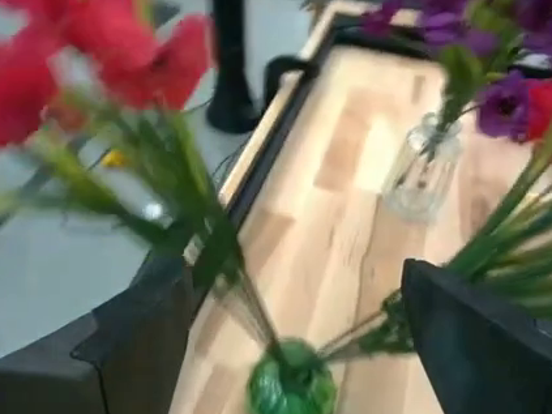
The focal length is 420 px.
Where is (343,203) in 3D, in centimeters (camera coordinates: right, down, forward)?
(7.4, -0.4, 47.2)

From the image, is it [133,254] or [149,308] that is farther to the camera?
[133,254]

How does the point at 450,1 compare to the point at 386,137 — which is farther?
the point at 386,137

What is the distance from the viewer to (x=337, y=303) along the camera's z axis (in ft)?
1.277

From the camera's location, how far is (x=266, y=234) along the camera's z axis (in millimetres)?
440

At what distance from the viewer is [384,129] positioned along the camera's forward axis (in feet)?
1.839

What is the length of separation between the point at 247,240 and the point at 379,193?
16.2cm

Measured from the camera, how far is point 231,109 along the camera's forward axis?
178.4 centimetres

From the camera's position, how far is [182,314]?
94 mm

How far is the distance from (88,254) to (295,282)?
1230 mm

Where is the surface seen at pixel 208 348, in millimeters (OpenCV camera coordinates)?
(-58, 119, 355)

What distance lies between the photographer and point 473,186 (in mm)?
497

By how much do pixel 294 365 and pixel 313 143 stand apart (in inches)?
12.40

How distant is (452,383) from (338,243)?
350mm

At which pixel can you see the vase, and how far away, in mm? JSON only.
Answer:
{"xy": [290, 388], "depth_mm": 282}

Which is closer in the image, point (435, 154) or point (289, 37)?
point (435, 154)

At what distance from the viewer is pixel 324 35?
692 mm

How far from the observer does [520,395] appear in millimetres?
67
